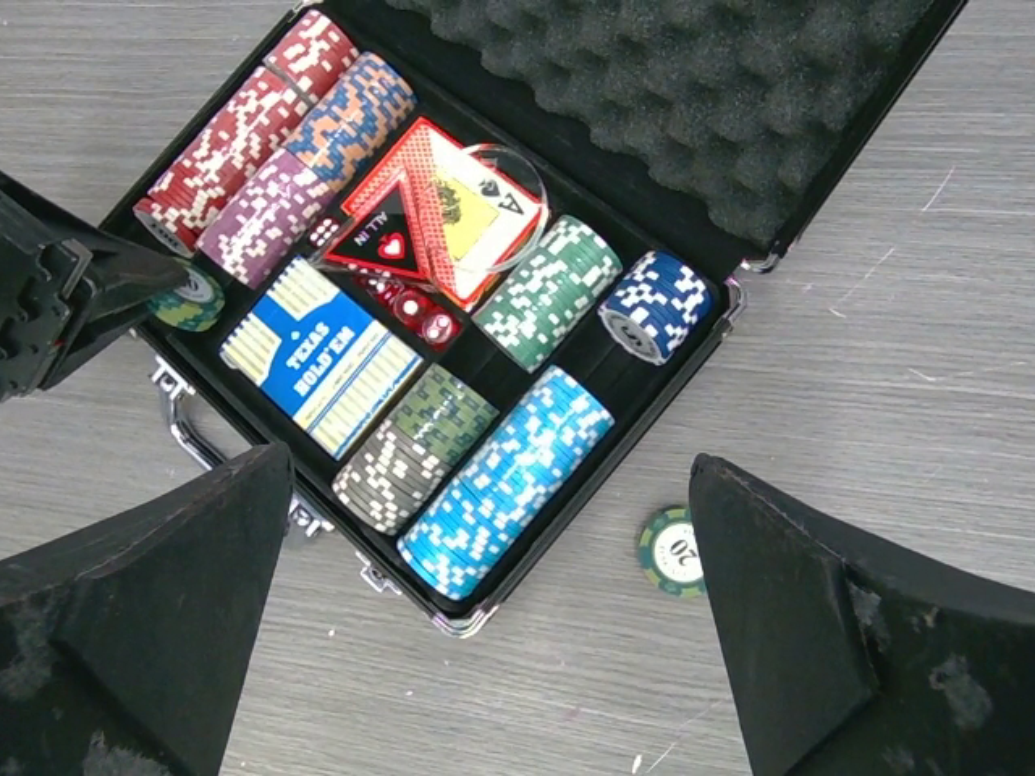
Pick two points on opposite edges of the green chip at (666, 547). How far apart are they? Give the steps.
Real size ≈ 3.9 cm
Endpoints: (658, 512), (678, 595)
Size in pixels = √((678 − 658)² + (595 − 512)²) = 85 px
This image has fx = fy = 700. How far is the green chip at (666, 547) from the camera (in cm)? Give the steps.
Depth = focal length × real size / size in pixels = 700 × 3.9 / 85 = 32.1 cm
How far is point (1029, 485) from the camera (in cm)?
31.2
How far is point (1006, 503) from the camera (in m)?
0.312
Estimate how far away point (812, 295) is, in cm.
34.4
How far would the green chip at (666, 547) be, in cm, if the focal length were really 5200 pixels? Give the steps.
Depth = focal length × real size / size in pixels = 5200 × 3.9 / 85 = 238.6 cm
